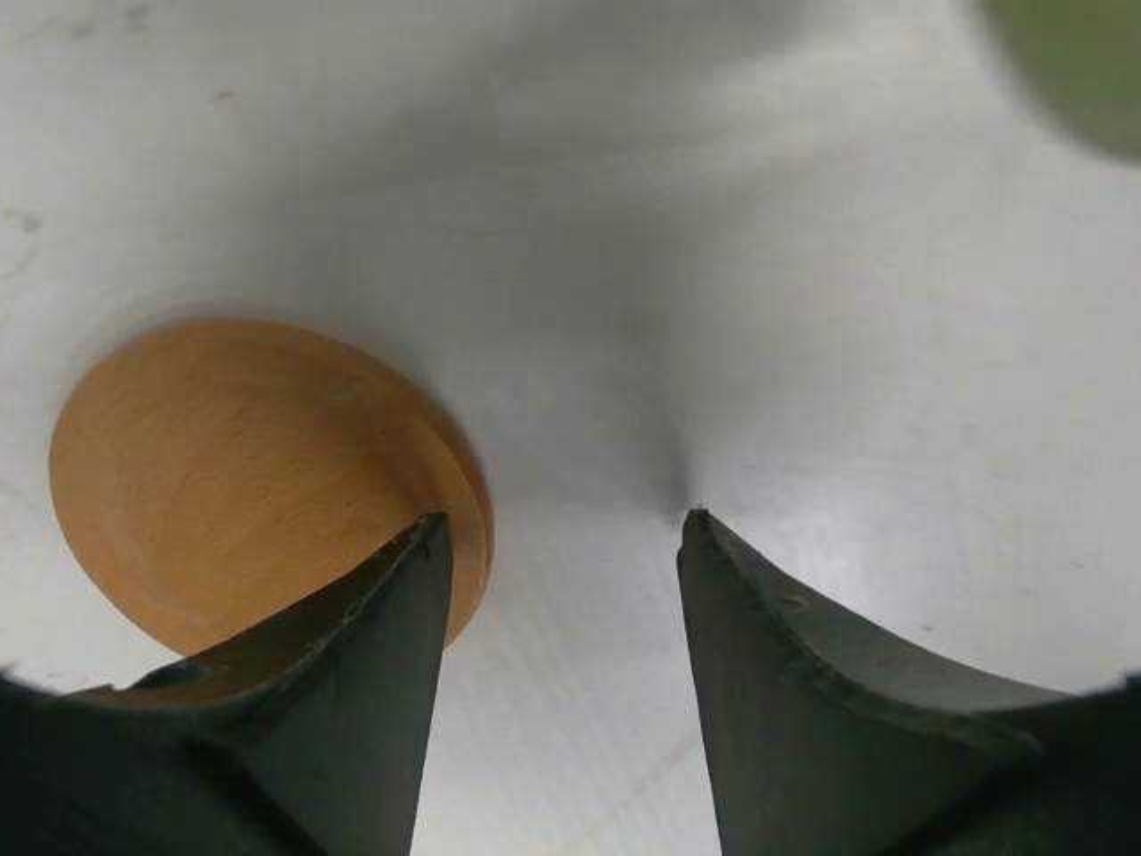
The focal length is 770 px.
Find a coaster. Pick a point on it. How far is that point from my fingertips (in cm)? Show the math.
Where the fingertips would meet: at (565, 527), depth ≈ 14.9 cm
Coaster: at (261, 471), depth ≈ 15.4 cm
Forward = object depth − fingertip depth = 15.4 − 14.9 = 0.5 cm
Right of the fingertips ≈ -6.1 cm
Down from the fingertips ≈ -1.0 cm
Straight-line distance = √(forward² + right² + down²) = √(0.5² + (-6.1)² + (-1.0)²) = 6.2 cm
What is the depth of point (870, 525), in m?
0.157
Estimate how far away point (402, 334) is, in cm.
14.2
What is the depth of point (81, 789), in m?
0.042
